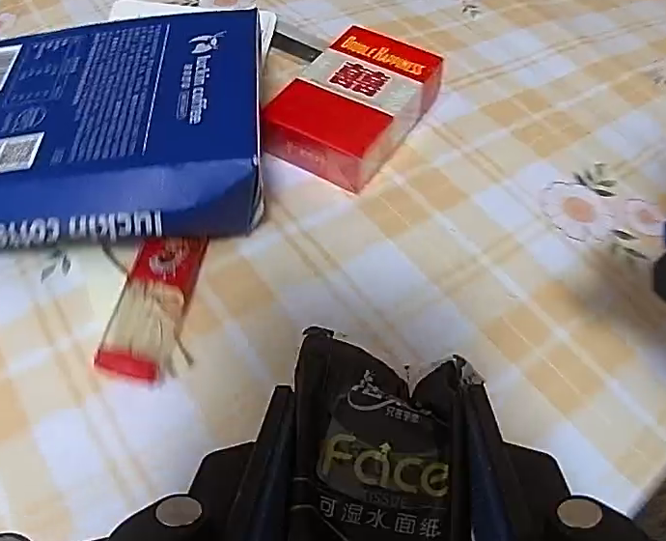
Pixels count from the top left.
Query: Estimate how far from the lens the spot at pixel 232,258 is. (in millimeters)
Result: 238 mm.
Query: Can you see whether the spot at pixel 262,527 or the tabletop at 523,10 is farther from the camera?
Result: The tabletop at 523,10.
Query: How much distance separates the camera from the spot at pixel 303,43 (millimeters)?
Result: 344 mm.
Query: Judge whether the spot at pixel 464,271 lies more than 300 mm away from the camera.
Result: No.
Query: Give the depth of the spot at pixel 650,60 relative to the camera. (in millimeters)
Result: 385 mm.
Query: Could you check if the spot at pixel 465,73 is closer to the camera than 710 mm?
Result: Yes.
